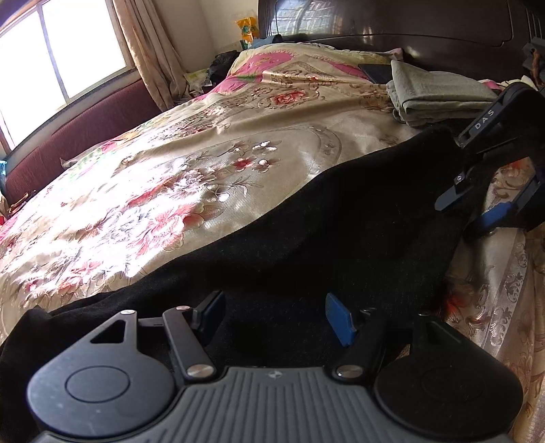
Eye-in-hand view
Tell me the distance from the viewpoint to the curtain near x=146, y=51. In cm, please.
149.9 centimetres
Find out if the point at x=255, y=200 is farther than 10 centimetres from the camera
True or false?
true
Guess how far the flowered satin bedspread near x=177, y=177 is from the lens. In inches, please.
15.9 inches
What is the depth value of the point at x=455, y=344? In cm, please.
6.3 centimetres
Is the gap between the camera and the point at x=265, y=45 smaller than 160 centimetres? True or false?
true
